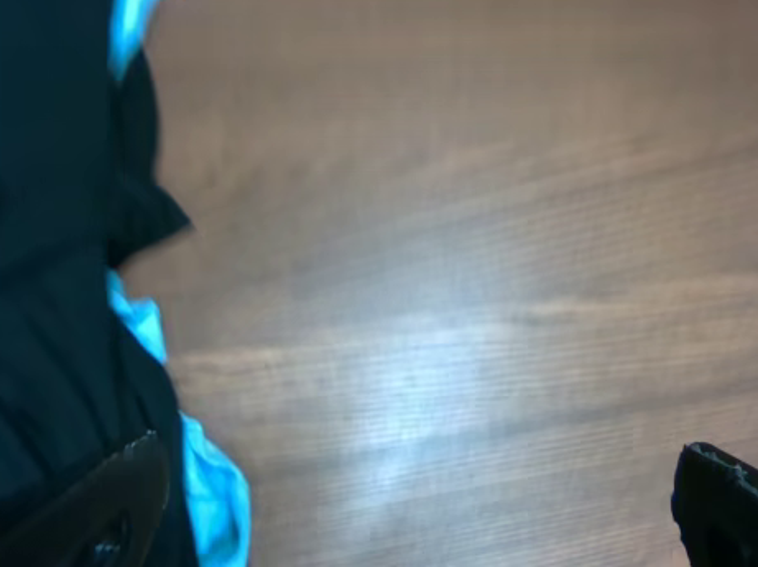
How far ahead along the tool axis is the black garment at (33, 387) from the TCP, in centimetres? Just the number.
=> 13.3
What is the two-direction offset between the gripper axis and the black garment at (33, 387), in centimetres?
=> left 18.8, down 8.9
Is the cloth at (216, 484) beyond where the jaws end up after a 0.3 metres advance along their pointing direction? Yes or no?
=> No
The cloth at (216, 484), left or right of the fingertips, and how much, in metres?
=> left 0.109
